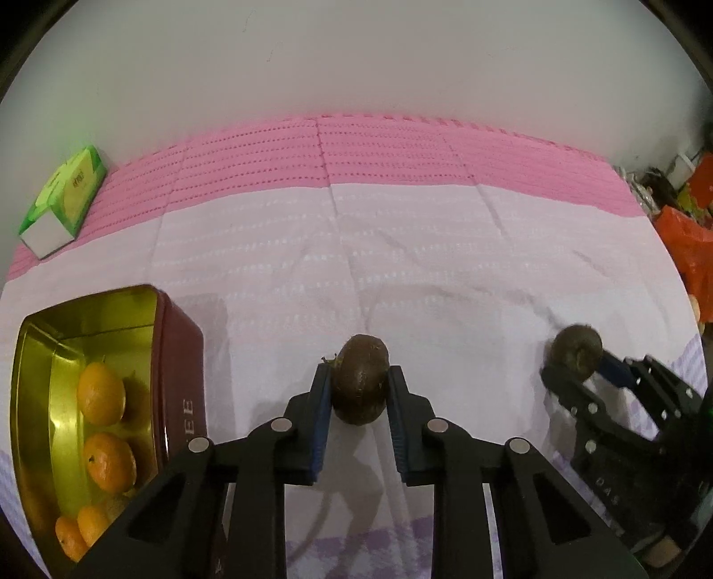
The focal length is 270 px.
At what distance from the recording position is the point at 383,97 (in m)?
0.269

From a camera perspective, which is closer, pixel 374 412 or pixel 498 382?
pixel 374 412

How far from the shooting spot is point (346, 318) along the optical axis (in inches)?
6.38

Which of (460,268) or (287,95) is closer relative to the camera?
(460,268)

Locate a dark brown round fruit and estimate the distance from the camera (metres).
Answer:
(362, 385), 0.105 metres

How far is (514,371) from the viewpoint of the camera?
0.152 meters

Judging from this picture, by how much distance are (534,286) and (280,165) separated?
24.6 centimetres

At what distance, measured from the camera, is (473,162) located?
0.845ft

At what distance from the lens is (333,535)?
102 millimetres

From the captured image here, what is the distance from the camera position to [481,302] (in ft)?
0.571

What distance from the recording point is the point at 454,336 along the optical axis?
16.1cm

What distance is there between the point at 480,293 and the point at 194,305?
0.636 ft

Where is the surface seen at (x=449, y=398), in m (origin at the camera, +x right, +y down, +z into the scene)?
(0.052, 0.055, 0.143)

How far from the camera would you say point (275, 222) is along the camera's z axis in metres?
0.194

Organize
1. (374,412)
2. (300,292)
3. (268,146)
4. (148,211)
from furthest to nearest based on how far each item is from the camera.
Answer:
(268,146), (148,211), (300,292), (374,412)

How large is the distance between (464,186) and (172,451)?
0.962ft

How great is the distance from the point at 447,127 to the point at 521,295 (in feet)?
0.812

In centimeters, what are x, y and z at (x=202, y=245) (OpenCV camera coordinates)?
(-11.6, -4.2, 18.0)
